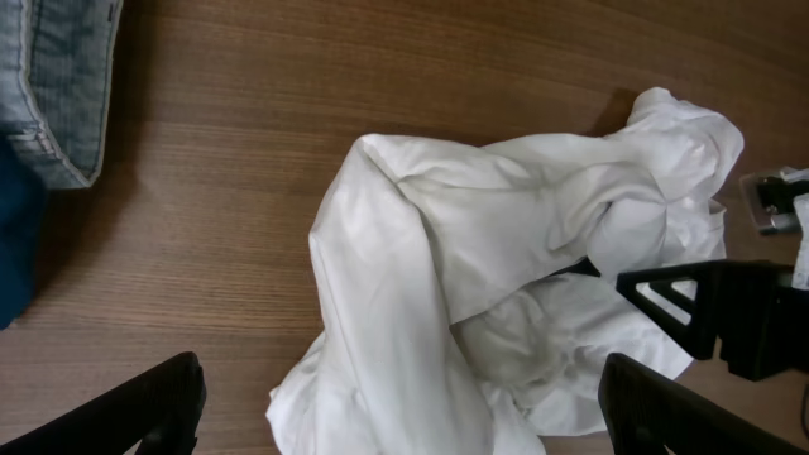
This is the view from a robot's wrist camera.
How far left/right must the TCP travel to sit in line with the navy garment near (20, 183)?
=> left 18.5 cm
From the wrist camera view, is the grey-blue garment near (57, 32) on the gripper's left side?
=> yes
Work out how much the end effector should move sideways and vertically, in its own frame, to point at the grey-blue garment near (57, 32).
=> left 19.4 cm, up 7.1 cm
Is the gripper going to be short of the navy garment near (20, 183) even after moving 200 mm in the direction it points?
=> no
